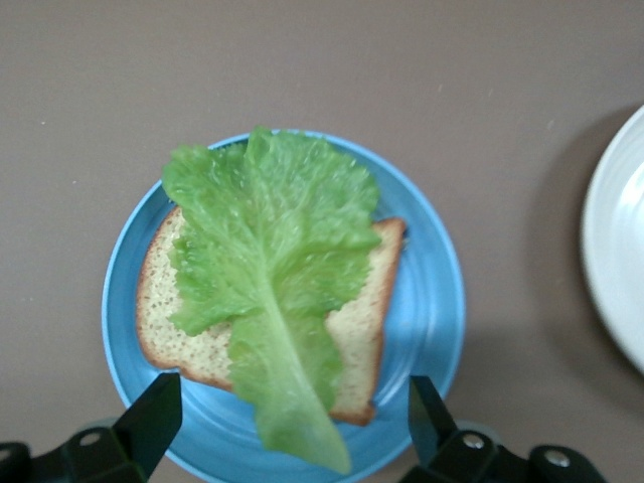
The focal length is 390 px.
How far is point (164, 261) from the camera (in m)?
0.224
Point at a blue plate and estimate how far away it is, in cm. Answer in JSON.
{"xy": [423, 302], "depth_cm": 22.6}
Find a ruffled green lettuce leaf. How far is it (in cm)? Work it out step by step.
Position in the image: (272, 251)
Opposite edges: (246, 400), (282, 131)
Apparent size = sqrt((282 - 246)^2 + (400 - 131)^2) = 271 px
Actual size ≈ 13.4 cm
Distance = focal length * actual size / apparent size = 390 * 13.4 / 271 = 19.3 cm
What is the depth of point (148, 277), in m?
0.224
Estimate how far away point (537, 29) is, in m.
0.247
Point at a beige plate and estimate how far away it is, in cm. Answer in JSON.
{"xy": [619, 243], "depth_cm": 21.8}
